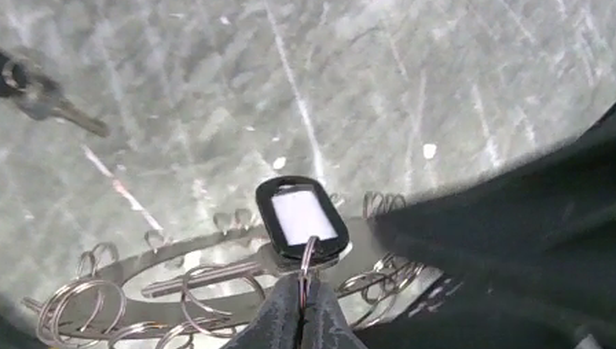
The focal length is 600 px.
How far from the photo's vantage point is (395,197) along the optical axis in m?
0.407

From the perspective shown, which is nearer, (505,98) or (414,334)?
(414,334)

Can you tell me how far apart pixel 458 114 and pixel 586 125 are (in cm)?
11.0

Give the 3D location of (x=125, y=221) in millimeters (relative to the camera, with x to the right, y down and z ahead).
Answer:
(-110, 29, 361)

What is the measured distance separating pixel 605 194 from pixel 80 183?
0.293m

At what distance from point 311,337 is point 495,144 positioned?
0.357 meters

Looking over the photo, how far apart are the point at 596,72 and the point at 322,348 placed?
432 mm

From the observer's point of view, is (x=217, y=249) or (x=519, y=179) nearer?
(x=519, y=179)

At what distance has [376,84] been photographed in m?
0.405

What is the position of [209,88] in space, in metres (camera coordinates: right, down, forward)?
(-0.061, -0.053, 0.377)

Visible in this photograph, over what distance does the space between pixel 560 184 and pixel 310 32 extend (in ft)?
0.869

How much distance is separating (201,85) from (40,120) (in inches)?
3.73

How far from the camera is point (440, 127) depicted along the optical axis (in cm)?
41.7

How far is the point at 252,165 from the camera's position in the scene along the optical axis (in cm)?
38.2

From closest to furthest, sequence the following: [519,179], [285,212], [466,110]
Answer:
[519,179], [285,212], [466,110]

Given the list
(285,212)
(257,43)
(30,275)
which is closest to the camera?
(285,212)

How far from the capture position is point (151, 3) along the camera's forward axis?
0.370 m

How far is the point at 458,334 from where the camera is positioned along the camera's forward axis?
181 millimetres

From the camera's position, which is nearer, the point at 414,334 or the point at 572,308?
the point at 572,308

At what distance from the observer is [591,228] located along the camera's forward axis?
0.462 feet

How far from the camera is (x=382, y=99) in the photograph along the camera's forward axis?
406 mm

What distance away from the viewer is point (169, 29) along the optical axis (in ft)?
1.222

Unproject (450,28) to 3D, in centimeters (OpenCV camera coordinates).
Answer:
(10.0, -10.2, 42.1)
